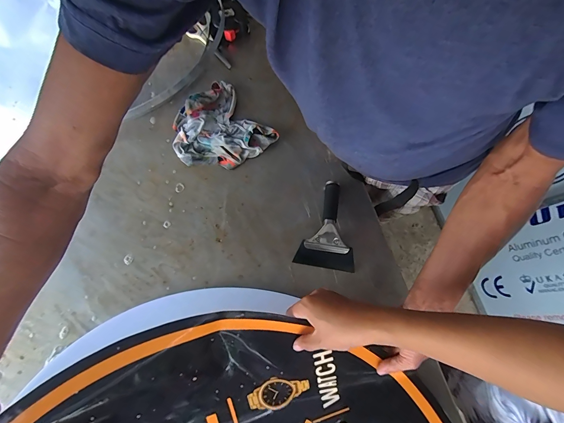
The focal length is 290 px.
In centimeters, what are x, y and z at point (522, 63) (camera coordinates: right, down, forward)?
(17.1, -10.5, 21.5)

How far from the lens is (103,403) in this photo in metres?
0.376

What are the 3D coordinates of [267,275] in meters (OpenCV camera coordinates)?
(-0.029, 0.129, 0.588)

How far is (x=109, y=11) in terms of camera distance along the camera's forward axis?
206mm

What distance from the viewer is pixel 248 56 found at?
0.725m

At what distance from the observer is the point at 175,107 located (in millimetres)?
670

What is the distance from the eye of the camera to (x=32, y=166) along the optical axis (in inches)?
10.57

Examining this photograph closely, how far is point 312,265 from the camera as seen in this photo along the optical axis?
593 millimetres

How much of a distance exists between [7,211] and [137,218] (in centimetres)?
35.3

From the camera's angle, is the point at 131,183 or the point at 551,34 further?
the point at 131,183

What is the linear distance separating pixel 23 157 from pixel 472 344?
496 millimetres

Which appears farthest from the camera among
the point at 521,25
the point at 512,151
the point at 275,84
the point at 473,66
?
the point at 275,84

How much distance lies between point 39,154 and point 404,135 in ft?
1.293

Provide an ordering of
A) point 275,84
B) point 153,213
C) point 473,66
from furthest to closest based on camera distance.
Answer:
point 275,84, point 153,213, point 473,66

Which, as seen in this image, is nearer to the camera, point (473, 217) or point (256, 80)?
point (473, 217)

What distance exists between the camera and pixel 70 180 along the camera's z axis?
29.0 cm

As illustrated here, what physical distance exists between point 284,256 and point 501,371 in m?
0.373

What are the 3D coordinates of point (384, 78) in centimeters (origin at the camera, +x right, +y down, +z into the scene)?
(9.4, -12.2, 27.6)

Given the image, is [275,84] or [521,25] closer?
[521,25]

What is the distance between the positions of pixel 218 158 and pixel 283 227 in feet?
0.689

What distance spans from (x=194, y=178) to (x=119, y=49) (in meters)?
0.421

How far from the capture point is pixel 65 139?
0.259 meters

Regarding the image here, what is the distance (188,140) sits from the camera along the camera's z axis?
64.2 centimetres
